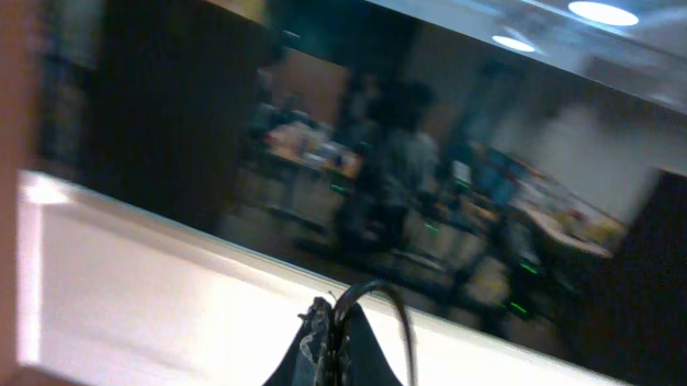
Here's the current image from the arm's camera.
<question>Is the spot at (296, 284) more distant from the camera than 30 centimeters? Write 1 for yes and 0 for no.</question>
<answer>1</answer>
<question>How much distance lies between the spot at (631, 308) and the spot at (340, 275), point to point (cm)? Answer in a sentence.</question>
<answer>The spot at (631, 308) and the spot at (340, 275) are 54.5 centimeters apart.</answer>
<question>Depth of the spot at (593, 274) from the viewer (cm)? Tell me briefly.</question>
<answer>The spot at (593, 274) sits 65.3 centimeters from the camera.</answer>
